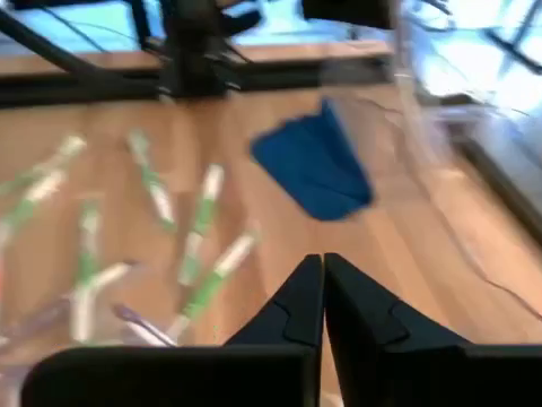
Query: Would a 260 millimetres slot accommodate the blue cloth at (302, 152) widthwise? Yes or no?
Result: Yes
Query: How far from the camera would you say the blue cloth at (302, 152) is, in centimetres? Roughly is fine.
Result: 51
